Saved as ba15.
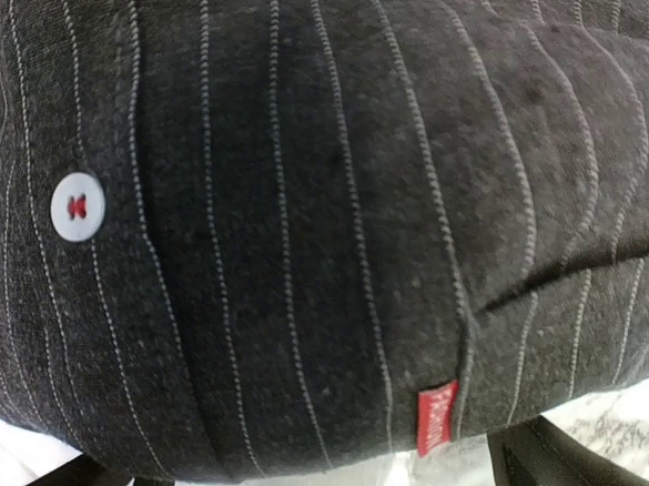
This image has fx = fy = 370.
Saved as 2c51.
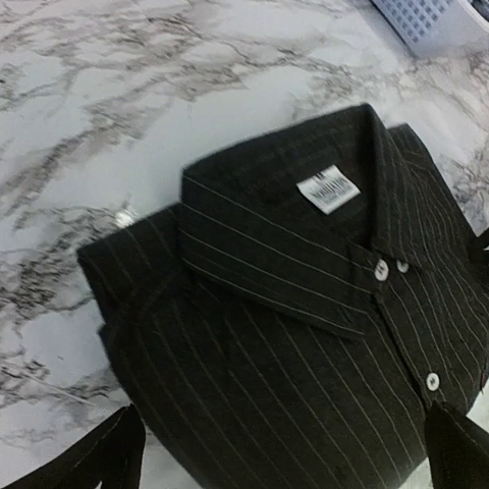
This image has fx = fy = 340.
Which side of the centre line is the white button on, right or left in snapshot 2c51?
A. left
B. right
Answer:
B
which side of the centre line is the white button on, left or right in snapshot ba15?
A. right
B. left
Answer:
B
